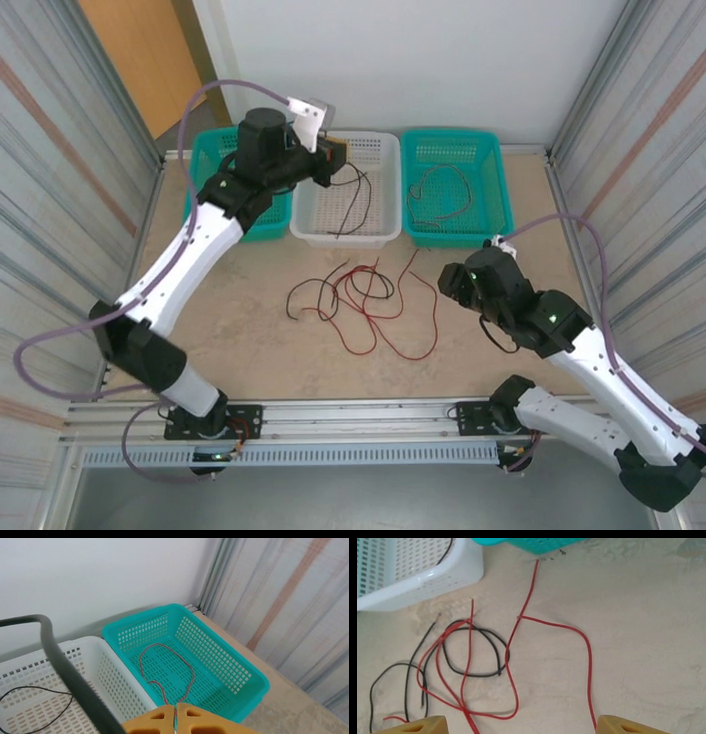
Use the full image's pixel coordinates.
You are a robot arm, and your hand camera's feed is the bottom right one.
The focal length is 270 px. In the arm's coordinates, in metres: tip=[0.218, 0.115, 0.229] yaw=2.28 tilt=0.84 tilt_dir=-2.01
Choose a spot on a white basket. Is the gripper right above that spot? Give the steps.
White basket: pixel (393, 596)
Where the gripper would land: (610, 715)
Error right in the picture ≈ -0.223 m
Error up in the picture ≈ 0.138 m
Picture right, in the arm's axes = (cos(yaw), sin(yaw)) = (cos(2.28), sin(2.28)) = (-0.651, 0.759)
Picture up, in the arm's axes = (-sin(yaw), cos(yaw)) = (-0.759, -0.651)
Move = error right × picture right + error up × picture up = -0.223 × (-0.651, 0.759) + 0.138 × (-0.759, -0.651) = (0.040, -0.259) m
New position = tip + move = (0.218, 0.115) + (0.040, -0.259) = (0.258, -0.144) m
Length of the move = √(0.040² + (-0.259)²) = 0.262 m
Lined up (within 0.02 m)? 0.262 ≥ 0.02, so no
